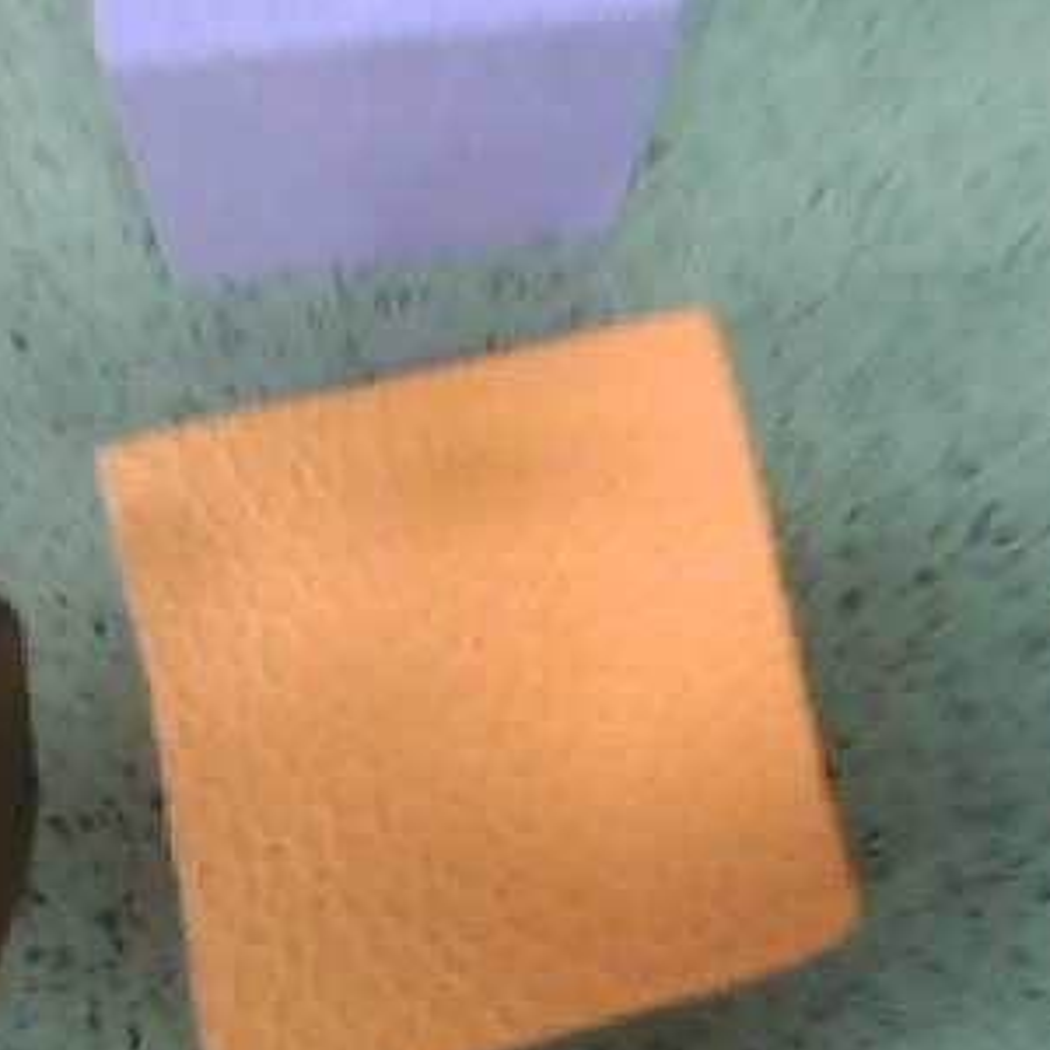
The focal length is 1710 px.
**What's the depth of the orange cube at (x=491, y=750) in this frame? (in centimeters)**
About 14.9 centimeters from the camera.

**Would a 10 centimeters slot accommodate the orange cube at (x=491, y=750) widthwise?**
Yes.

